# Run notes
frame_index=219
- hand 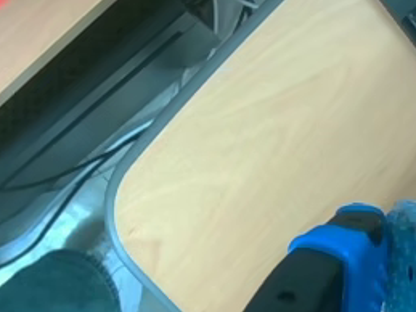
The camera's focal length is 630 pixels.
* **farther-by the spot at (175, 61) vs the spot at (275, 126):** 0.387 m
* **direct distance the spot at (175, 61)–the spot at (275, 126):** 0.407 m
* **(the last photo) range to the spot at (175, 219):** 0.438 m
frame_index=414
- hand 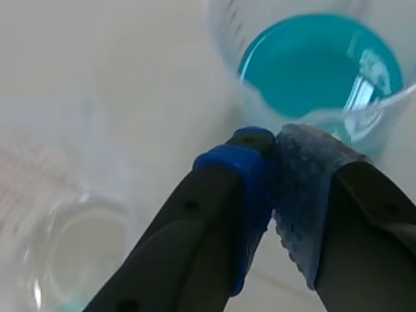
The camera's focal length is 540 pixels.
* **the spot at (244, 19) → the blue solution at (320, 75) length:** 0.046 m
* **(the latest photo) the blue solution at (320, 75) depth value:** 0.256 m
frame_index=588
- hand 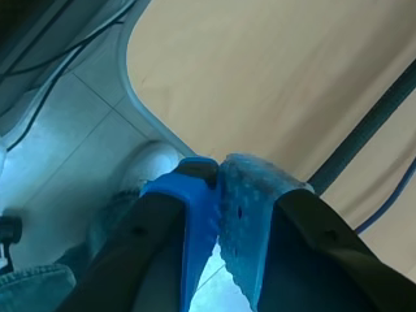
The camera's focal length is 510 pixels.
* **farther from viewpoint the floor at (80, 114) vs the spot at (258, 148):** the floor at (80, 114)
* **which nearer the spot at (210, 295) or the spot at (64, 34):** the spot at (64, 34)
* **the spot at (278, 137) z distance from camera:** 0.394 m
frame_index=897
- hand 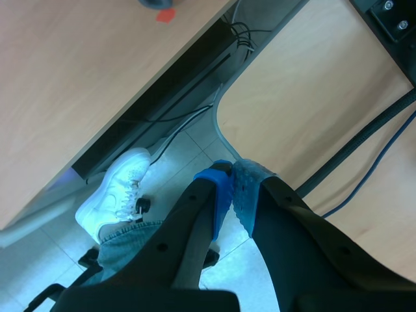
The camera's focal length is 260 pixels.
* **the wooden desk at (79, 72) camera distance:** 0.399 m
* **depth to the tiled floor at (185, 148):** 1.181 m
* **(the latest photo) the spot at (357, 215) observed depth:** 0.383 m
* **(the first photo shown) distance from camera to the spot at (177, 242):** 0.440 m
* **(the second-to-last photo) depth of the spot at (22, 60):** 0.586 m
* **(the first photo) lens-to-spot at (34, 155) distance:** 0.661 m
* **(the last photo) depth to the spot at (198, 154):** 1.179 m
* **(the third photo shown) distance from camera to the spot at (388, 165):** 0.409 m
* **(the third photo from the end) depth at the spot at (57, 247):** 0.263 m
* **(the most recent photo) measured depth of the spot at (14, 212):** 0.454 m
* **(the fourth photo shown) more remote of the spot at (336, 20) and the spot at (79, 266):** the spot at (79, 266)
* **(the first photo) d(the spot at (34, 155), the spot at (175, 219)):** 0.269 m
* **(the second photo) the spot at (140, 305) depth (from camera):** 0.070 m
